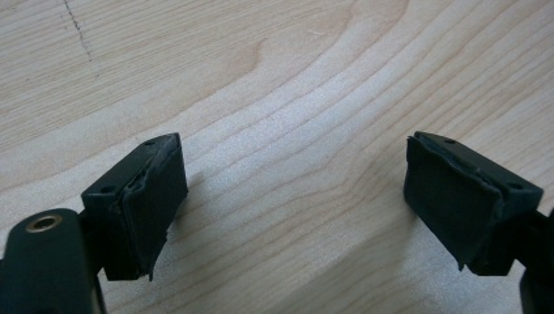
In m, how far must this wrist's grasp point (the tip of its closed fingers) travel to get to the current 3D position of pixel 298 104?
0.025

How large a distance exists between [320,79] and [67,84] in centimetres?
10.8

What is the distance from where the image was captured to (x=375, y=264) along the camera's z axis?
9.2 centimetres

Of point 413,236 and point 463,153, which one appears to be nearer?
point 463,153

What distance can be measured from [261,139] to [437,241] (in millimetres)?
71

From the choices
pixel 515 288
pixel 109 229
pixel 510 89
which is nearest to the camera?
pixel 109 229

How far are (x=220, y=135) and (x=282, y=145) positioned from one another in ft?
0.081

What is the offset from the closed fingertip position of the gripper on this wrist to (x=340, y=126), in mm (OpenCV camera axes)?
(15, -14, 2)

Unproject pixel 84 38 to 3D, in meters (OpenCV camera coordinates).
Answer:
(-0.089, -0.055, 0.130)

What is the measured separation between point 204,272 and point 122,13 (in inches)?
5.03

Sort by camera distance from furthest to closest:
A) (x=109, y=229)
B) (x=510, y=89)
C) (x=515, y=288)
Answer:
(x=510, y=89), (x=515, y=288), (x=109, y=229)

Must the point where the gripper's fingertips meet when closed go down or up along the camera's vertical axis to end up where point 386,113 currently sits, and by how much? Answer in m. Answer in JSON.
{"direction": "up", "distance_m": 0.020}

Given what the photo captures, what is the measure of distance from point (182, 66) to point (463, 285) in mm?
134

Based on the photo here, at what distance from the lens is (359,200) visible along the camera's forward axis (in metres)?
0.101

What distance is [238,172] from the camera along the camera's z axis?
0.104 meters

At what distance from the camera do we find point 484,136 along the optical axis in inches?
4.43

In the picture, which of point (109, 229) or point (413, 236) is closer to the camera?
point (109, 229)

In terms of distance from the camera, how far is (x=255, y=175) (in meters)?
0.104

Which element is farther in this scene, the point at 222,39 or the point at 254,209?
the point at 222,39

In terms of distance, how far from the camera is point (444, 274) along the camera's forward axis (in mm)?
91

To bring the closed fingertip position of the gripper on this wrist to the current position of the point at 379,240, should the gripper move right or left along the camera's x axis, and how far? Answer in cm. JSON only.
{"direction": "right", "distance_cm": 2.5}

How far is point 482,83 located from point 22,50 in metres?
0.205

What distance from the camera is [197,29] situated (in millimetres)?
134

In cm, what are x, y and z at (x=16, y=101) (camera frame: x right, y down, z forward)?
(-10.6, -2.3, 11.5)

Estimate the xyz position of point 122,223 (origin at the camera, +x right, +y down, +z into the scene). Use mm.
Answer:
(-33, 14, 60)

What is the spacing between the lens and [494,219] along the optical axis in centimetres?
6.1

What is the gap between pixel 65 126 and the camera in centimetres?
11.0
